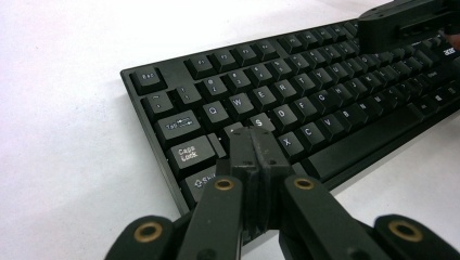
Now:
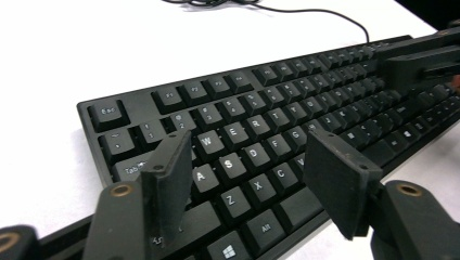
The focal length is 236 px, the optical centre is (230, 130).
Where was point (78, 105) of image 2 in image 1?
[121, 72]
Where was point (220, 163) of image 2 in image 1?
[251, 121]
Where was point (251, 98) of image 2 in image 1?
[277, 64]
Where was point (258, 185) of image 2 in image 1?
[287, 142]
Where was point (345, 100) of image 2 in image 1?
[372, 66]
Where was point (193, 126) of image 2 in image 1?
[224, 89]
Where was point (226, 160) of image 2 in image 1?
[256, 120]
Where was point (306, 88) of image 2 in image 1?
[331, 55]
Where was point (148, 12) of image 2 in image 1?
out of view
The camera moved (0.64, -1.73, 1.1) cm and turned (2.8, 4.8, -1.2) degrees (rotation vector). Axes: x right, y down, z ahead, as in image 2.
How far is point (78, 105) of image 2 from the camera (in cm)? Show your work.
Same point in image 1: (121, 72)
Lens distortion: small
With the camera's turn undone = (121, 72) rotated by (-2.8, -4.8, 1.2) degrees = (99, 79)
Parallax in y = 79 − 105 = -26 px
Pixels from centre = 79 − 130 = -51 px
Depth = (focal length × move down − pixels from centre × move ahead) ÷ parallax = (236 × (-1.73) − (-51) × 1.1) ÷ (-26) = (-408.28 − (-56.1)) ÷ (-26) = -352.18 ÷ (-26) = 13.5 cm
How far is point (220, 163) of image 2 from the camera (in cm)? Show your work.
Same point in image 1: (251, 121)
Lens distortion: small
With the camera's turn undone = (251, 121) rotated by (-2.8, -4.8, 1.2) degrees = (231, 133)
Parallax in y = 133 − 163 = -30 px
Pixels from centre = 133 − 130 = 3 px
Depth = (focal length × move down − pixels from centre × move ahead) ÷ parallax = (236 × (-1.73) − 3 × 1.1) ÷ (-30) = (-408.28 − 3.3) ÷ (-30) = -411.58 ÷ (-30) = 13.7 cm
